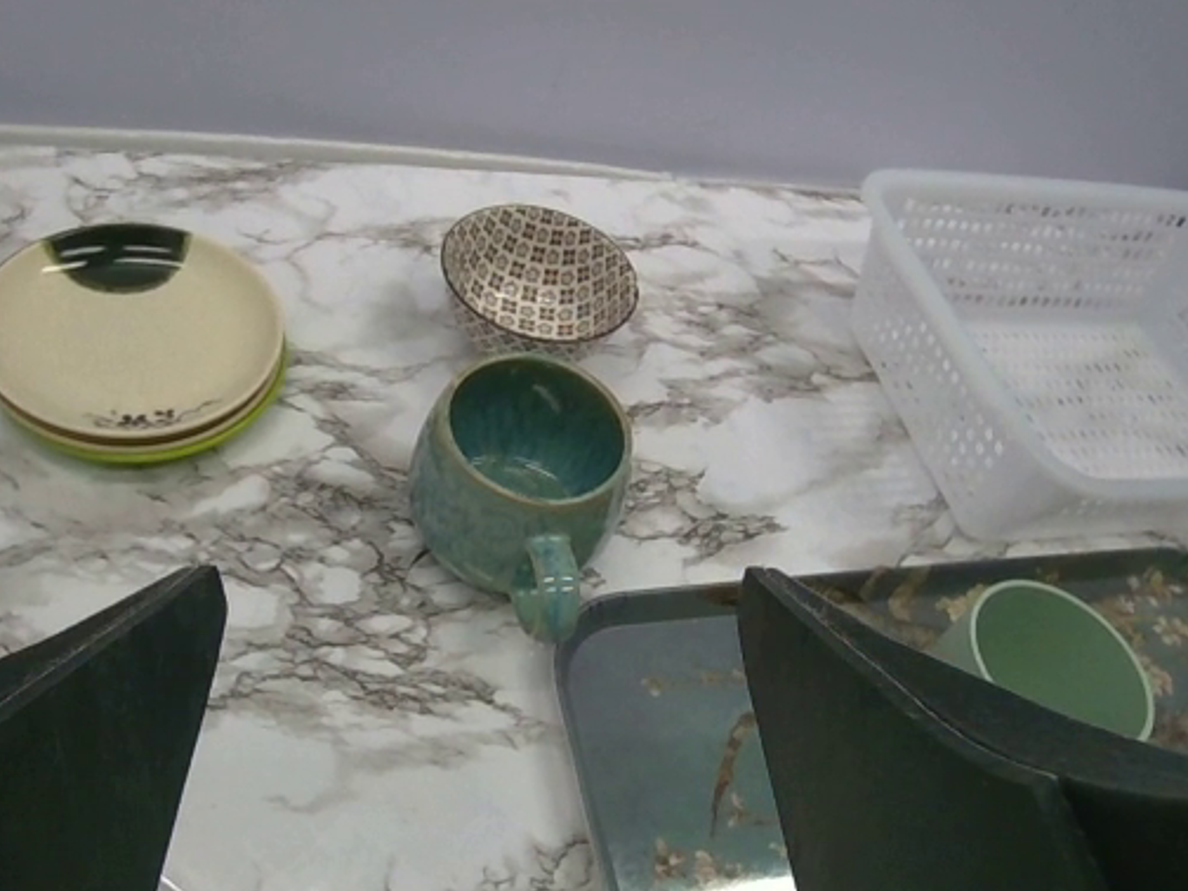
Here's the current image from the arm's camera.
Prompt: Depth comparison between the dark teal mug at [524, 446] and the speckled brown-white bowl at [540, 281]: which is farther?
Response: the speckled brown-white bowl

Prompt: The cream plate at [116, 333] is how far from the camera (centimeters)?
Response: 49.1 cm

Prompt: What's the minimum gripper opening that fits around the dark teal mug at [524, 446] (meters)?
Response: 0.098 m

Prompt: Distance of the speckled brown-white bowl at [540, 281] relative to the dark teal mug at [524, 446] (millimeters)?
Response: 142 mm

